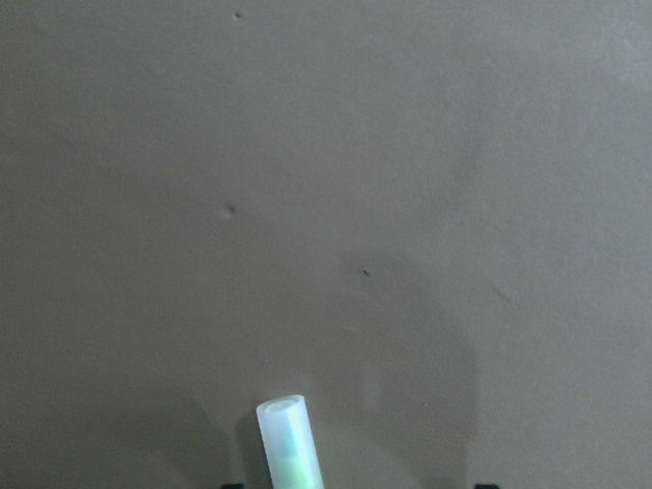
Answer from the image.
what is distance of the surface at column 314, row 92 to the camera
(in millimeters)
160 millimeters
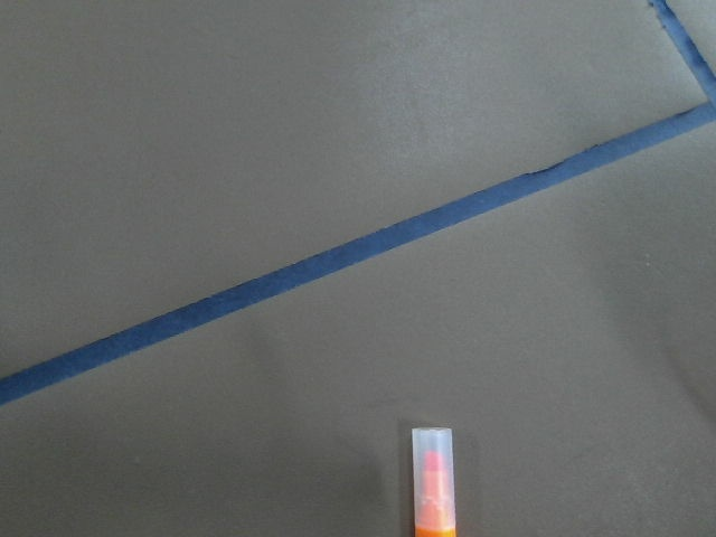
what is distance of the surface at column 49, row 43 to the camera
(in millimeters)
243 millimeters
